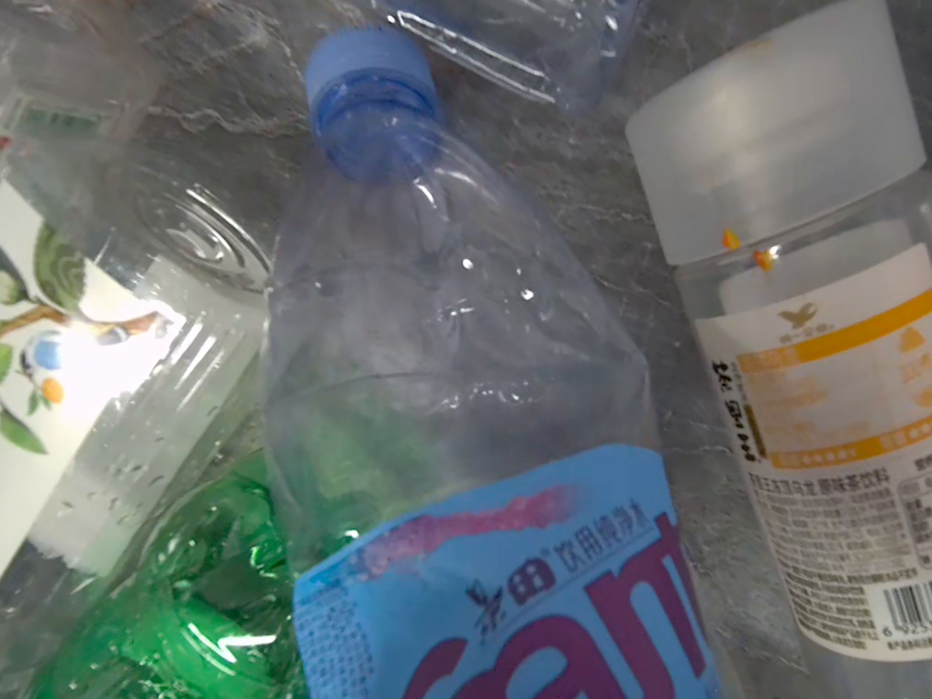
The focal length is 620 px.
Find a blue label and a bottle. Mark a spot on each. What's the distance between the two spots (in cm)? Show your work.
Blue label: at (509, 665), depth: about 8.5 cm
Bottle: at (472, 497), depth: about 9.6 cm
Difference across the image: about 2.1 cm
Depth difference = 9.6 - 8.5 = 1.1 cm
Total distance = sqrt(difference across the image^2 + depth difference^2) = sqrt(2.1^2 + 1.1^2) = 2.4 cm
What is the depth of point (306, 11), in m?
0.166
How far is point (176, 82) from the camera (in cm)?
17.1
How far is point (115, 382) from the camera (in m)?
0.129
